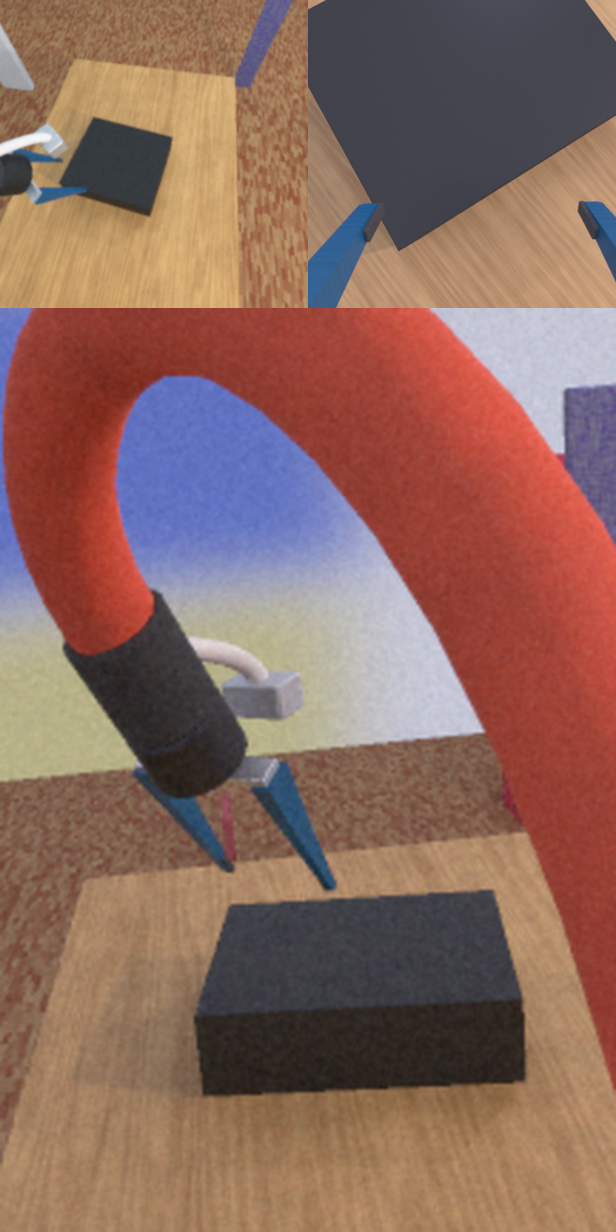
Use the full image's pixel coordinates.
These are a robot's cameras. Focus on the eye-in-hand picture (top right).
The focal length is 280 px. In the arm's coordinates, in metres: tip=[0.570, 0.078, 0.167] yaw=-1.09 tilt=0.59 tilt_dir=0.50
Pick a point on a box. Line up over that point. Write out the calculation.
Box: at (456, 94)
Spot straight below the gripper: (484, 202)
Offset right in the picture ≈ -0.021 m
Offset up in the picture ≈ 0.085 m
Picture right, in the arm's axes = (cos(yaw), sin(yaw)) = (cos(-1.09), sin(-1.09)) = (0.462, -0.887)
Picture up, in the arm's axes = (-sin(yaw), cos(yaw)) = (0.887, 0.462)
Move = offset right · picture right + offset up · picture up = -0.021 · (0.462, -0.887) + 0.085 · (0.887, 0.462) = (0.066, 0.058) m
New position = tip + move = (0.570, 0.078) + (0.066, 0.058) = (0.636, 0.136) m
Length of the move = √(0.066² + 0.058²) = 0.088 m
Lined up already (within 0.02 m)? 0.088 ≥ 0.02, so no
